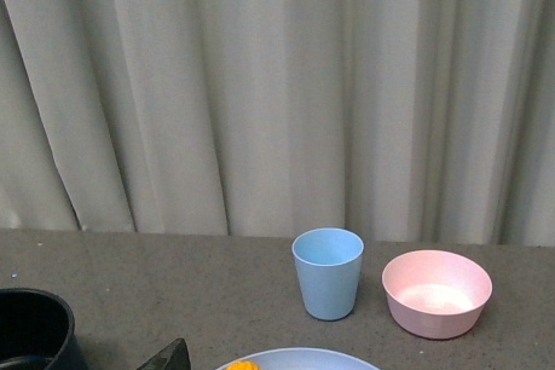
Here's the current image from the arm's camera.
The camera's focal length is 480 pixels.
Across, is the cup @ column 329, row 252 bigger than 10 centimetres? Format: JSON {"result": false}
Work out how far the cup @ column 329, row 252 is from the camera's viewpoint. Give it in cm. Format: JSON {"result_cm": 56.1}
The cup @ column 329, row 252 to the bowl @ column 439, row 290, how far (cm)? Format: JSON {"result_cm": 14.0}
